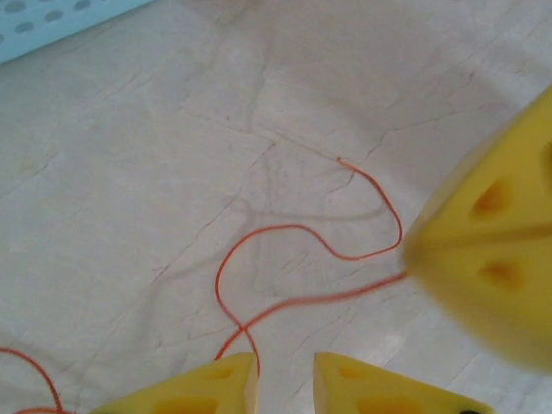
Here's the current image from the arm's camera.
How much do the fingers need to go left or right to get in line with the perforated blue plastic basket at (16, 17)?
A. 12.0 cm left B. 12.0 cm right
A

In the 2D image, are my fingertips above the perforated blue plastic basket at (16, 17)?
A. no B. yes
A

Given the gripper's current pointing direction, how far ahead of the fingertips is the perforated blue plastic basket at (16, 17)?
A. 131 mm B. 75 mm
A

